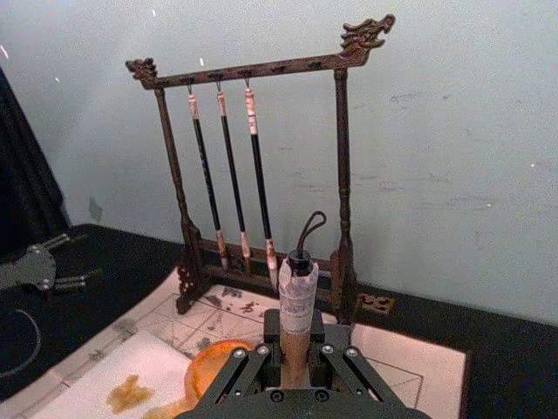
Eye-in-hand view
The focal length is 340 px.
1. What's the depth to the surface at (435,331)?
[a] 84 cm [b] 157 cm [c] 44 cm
[c] 44 cm
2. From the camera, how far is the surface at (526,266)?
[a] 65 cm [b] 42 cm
[b] 42 cm
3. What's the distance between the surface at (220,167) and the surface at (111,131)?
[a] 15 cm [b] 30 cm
[b] 30 cm
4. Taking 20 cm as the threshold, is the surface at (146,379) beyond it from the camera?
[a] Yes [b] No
[a] Yes
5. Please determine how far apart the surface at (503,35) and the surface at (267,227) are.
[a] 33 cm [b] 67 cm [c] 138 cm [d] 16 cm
[a] 33 cm
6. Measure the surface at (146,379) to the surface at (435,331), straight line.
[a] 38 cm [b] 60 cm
[a] 38 cm
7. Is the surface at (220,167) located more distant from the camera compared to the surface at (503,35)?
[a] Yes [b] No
[a] Yes
